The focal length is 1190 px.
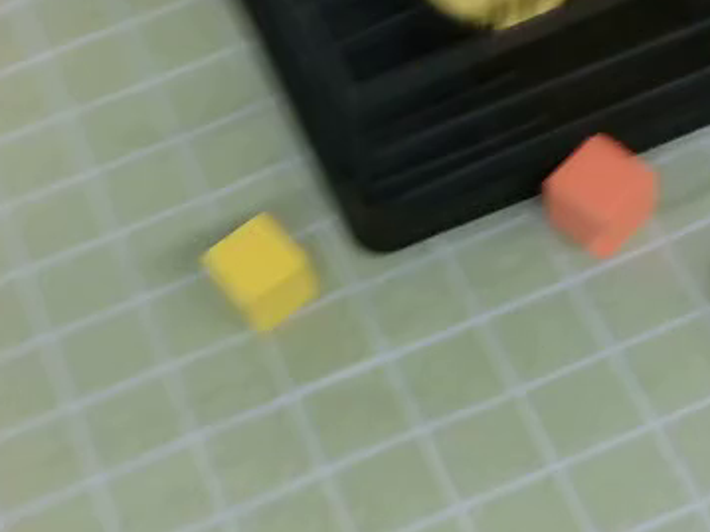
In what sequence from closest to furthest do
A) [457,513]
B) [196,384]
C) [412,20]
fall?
[457,513] → [196,384] → [412,20]

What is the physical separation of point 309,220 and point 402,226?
2.05 inches

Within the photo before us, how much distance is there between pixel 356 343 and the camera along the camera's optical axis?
0.573 metres

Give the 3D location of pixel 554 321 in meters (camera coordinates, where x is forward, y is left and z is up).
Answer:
(0.563, -0.095, -0.026)

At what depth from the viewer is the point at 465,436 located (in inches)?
21.33

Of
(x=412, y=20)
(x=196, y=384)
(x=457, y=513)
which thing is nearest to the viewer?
(x=457, y=513)

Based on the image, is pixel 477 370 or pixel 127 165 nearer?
pixel 477 370

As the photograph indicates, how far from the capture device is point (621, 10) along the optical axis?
595 mm

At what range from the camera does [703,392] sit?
53.6cm

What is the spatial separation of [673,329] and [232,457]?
0.215 m

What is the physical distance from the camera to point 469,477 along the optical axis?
0.532 m

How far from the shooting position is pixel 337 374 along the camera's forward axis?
566 mm

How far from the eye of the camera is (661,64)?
59.2 centimetres

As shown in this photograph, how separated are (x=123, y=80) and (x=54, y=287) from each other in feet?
0.425

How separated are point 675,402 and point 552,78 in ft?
0.556

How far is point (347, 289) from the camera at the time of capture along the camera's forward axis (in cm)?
58.8

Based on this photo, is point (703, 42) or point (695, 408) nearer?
point (695, 408)

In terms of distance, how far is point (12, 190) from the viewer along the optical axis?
2.129 ft

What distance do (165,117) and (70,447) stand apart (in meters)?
0.190

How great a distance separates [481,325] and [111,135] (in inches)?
9.18

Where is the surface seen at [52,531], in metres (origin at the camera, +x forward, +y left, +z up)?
(0.554, 0.139, -0.123)

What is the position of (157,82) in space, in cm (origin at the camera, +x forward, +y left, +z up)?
(66.9, 10.8, 10.1)

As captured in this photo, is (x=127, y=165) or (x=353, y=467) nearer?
(x=353, y=467)
